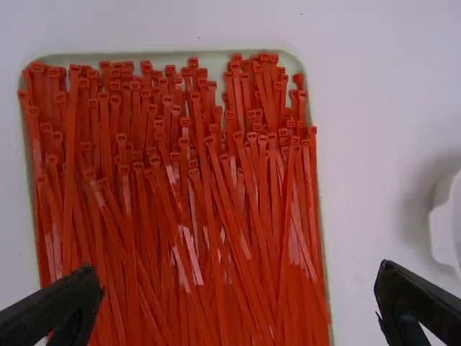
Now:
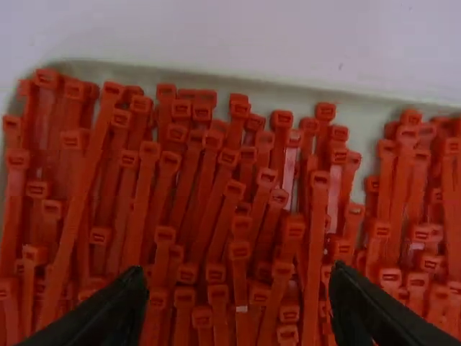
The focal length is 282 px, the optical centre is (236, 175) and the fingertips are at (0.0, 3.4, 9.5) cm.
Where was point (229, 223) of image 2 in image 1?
[153, 125]
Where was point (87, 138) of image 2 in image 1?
[67, 96]
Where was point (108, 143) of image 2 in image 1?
[79, 97]
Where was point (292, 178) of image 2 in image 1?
[182, 98]
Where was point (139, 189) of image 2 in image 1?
[102, 117]
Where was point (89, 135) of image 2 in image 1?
[68, 94]
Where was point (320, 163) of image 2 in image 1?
[195, 88]
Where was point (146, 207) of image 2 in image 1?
[108, 126]
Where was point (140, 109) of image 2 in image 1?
[92, 76]
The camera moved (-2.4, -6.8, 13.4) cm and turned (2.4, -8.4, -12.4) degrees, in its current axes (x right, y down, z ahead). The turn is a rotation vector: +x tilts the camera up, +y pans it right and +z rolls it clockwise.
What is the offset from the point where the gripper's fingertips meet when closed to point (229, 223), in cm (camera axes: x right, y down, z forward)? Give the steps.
In image 1: (153, 125)
Lens distortion: small
Without the rotation = (153, 125) rotated by (-2.4, 8.4, 12.4) degrees = (207, 127)
Parallax in y = 127 − 223 = -96 px
Pixels from centre = 127 − 175 = -48 px
Depth = (focal length × move down − pixels from centre × move ahead) ÷ parallax = (282 × (-6.8) − (-48) × 13.4) ÷ (-96) = (-1917.6 − (-643.2)) ÷ (-96) = -1274.4 ÷ (-96) = 13.3 cm
Right of the camera = (x − centre x) × depth ÷ focal length = (229 − 236) × 13.3 ÷ 282 = -0.3 cm
Down from the camera = (y − centre y) × depth ÷ focal length = (223 − 175) × 13.3 ÷ 282 = 2.3 cm
From the fingertips = (right, down, depth) − fingertips = (-0.3, 2.3, 13.3) − (0.0, 3.4, 9.5) = (-0.3, -1.1, 3.8) cm
Between the fingers? no
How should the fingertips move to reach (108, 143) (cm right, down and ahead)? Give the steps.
In image 1: (79, 97)
Lens distortion: too large to triangulate
Estimated depth ≈ 13.0 cm
Right of the camera = (x − centre x) × depth ÷ focal length = (108 − 236) × 13.0 ÷ 282 = -5.9 cm
Down from the camera = (y − centre y) × depth ÷ focal length = (143 − 175) × 13.0 ÷ 282 = -1.5 cm
From the fingertips = (right, down, depth) − fingertips = (-5.9, -1.5, 13.0) − (0.0, 3.4, 9.5) = (-5.9, -4.9, 3.5) cm
Between the fingers? no
